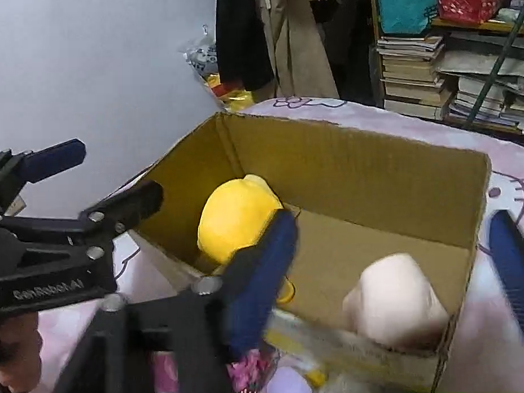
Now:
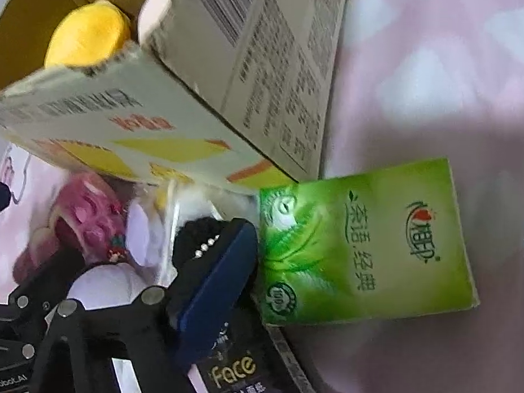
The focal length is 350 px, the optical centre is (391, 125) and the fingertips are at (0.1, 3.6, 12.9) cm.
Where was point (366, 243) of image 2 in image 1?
out of view
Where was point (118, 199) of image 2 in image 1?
[262, 357]
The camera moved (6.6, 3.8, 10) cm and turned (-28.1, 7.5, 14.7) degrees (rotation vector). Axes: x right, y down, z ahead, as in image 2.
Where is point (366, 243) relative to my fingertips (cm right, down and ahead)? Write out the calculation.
In image 1: out of view, so can't triangulate
Estimated depth ~ 10.7 cm
Right of the camera ~ -0.8 cm
Down from the camera ~ 3.8 cm
From the fingertips = (right, down, depth) - fingertips = (-0.8, 3.8, 10.7) - (0.1, 3.6, 12.9) = (-0.9, 0.2, -2.2) cm
Between the fingers? yes
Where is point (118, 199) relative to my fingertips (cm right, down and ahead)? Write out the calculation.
In image 1: (262, 357)
Lens distortion: too large to triangulate
Estimated depth ~ 15.4 cm
Right of the camera ~ -15.9 cm
Down from the camera ~ 4.3 cm
From the fingertips = (right, down, depth) - fingertips = (-15.9, 4.3, 15.4) - (0.1, 3.6, 12.9) = (-16.0, 0.7, 2.5) cm
Between the fingers? no
